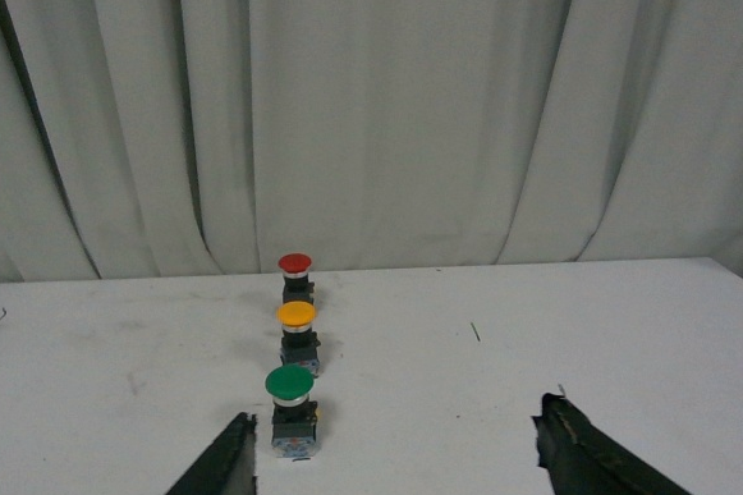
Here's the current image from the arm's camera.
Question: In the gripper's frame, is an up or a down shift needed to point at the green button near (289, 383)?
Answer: down

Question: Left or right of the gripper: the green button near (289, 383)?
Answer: left

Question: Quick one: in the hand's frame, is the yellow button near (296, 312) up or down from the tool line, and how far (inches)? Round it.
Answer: 7 in down

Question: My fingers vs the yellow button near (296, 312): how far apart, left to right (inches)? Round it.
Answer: 2 in left

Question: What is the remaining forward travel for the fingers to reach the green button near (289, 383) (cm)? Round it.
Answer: ~24 cm

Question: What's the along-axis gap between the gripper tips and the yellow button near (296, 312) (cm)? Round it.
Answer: ~34 cm

